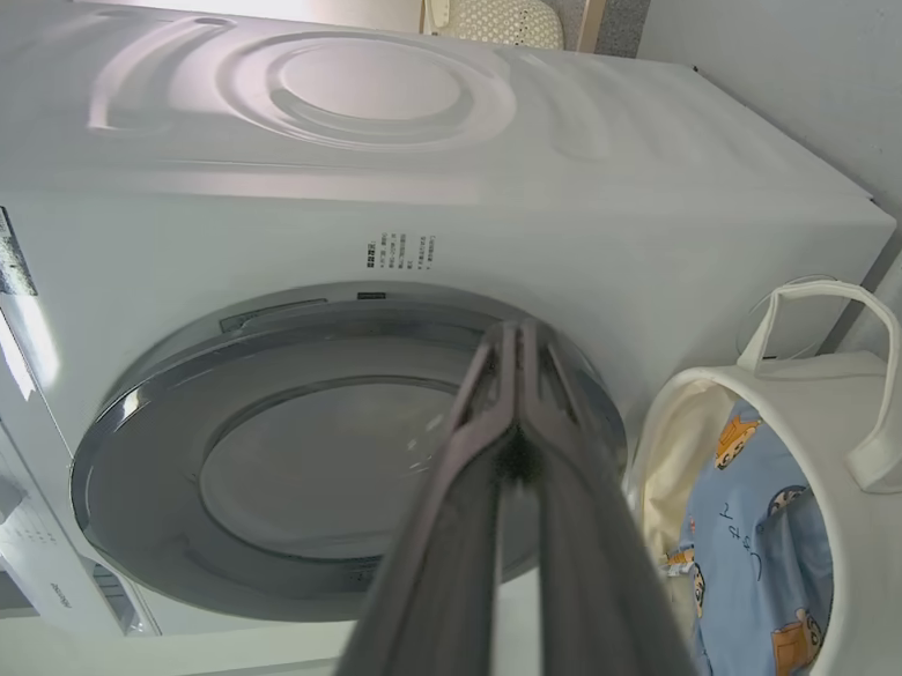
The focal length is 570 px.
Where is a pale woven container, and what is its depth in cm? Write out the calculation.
Pixel: (490, 19)
Opposite edges: (421, 0), (559, 17)
Apparent size = sqrt((559 - 421)^2 + (17 - 0)^2) = 139 px
Actual size ≈ 24.6 cm
Depth = focal length * actual size / apparent size = 570 * 24.6 / 139 = 100.9 cm
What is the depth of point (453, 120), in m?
0.491
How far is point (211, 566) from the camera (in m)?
0.568
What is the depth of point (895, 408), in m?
0.344
